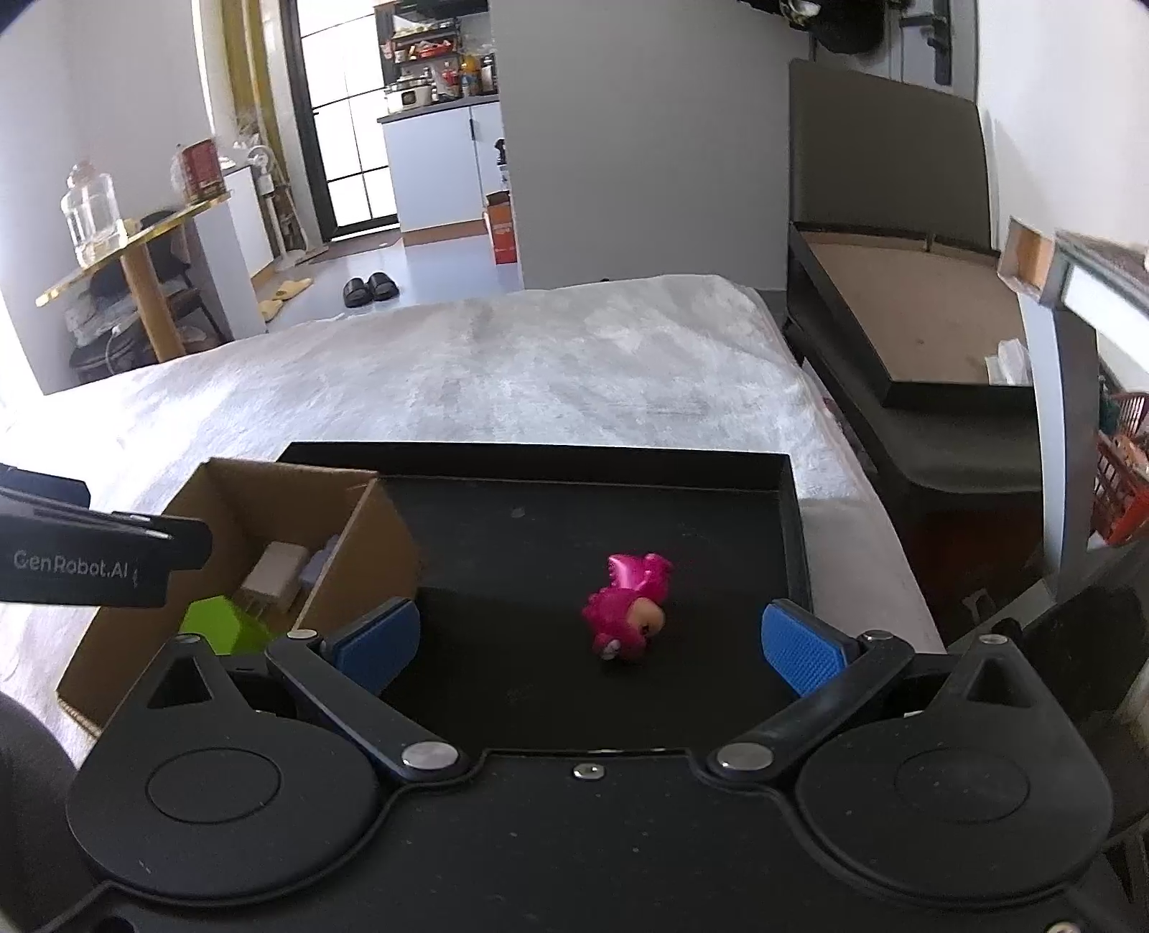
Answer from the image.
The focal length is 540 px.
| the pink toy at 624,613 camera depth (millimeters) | 275 |
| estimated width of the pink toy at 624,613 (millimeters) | 42 |
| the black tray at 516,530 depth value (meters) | 0.37 |
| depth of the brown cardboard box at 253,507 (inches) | 12 |
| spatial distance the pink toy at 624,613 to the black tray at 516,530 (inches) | 5 |
